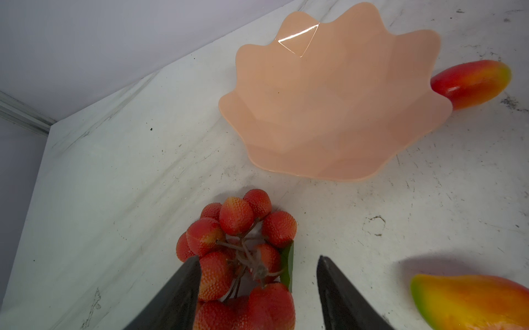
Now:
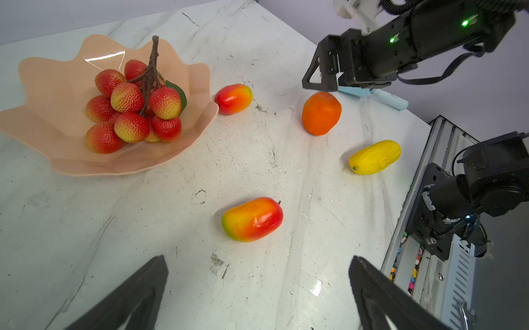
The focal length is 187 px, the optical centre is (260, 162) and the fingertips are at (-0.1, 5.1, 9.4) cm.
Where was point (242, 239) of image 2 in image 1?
out of view
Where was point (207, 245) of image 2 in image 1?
[378, 298]
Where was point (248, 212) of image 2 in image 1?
[482, 312]
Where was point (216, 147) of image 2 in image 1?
[411, 160]
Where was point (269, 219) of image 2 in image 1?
out of view
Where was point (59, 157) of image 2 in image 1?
[251, 143]
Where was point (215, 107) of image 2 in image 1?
[442, 103]
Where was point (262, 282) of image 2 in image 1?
out of view
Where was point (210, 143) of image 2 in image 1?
[401, 153]
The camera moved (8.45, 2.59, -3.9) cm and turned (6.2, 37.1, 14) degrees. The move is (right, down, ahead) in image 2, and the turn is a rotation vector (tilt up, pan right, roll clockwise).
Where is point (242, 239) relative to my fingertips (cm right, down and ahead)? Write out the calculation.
Match in image 1: out of view, so can't triangulate
Estimated depth ≈ 23.7 cm
Right of the camera ≈ -2.3 cm
Down from the camera ≈ 9.2 cm
Offset = (right, down, depth) - fingertips = (-2.3, 9.2, 23.7) - (-0.1, 5.1, 9.4) = (-2.2, 4.1, 14.3) cm
Between the fingers? no
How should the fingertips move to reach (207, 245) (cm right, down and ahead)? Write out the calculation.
Match in image 1: (378, 298)
Lens distortion: small
Without the rotation = (378, 298) rotated by (-6.2, -37.1, -14) degrees = (275, 284)
Parallax in x = 275 - 207 = 68 px
Pixels from centre = 275 - 260 = 15 px
Depth = (focal length * move right - pixels from centre * move ahead) / parallax = (187 * 8.45 - 15 * (-3.9)) / 68 = (1580.15 - (-58.5)) / 68 = 1638.65 / 68 = 24.1 cm
Right of the camera ≈ -6.8 cm
Down from the camera ≈ 10.1 cm
Offset = (right, down, depth) - fingertips = (-6.8, 10.1, 24.1) - (-0.1, 5.1, 9.4) = (-6.7, 5.0, 14.7) cm
Between the fingers? no
